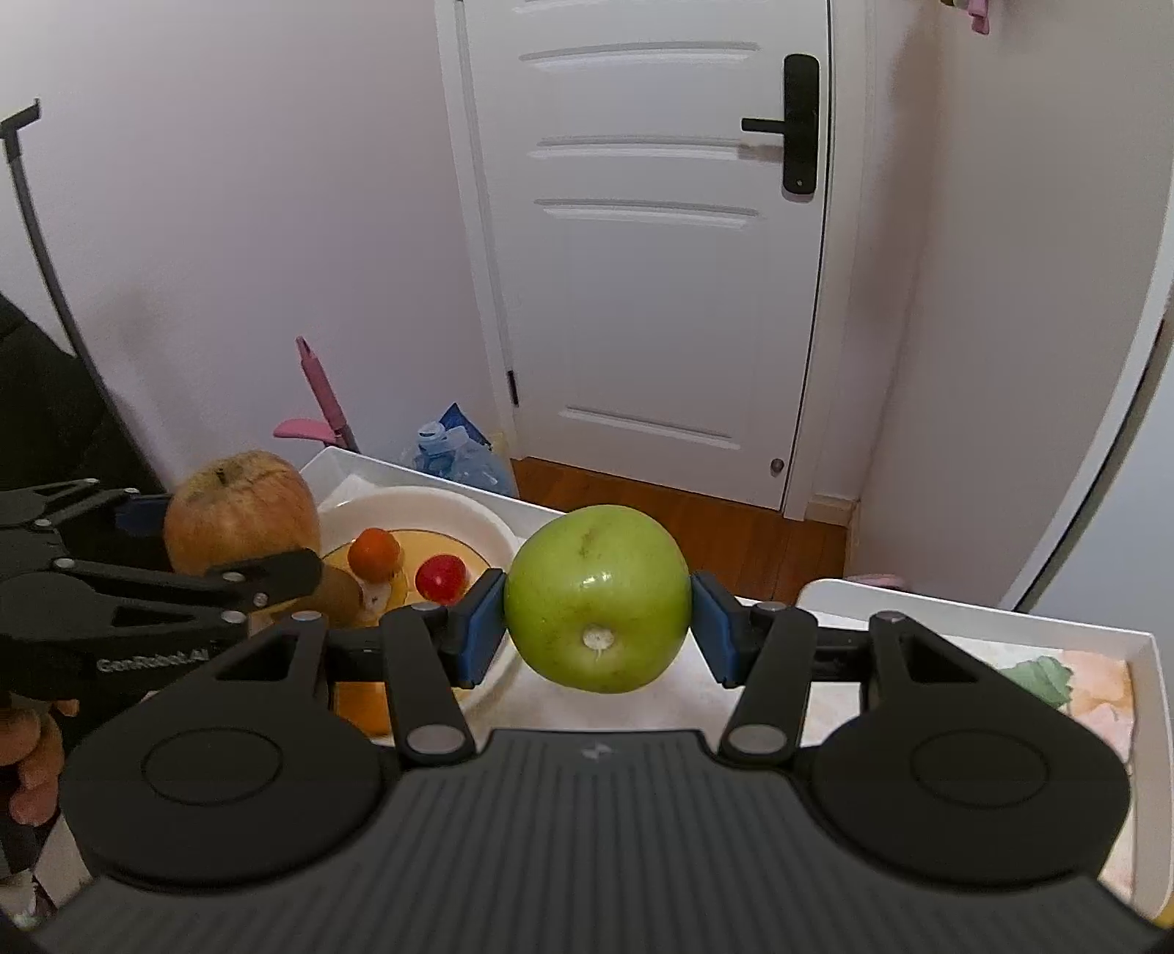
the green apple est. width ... 43 mm
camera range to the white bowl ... 379 mm
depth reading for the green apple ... 112 mm
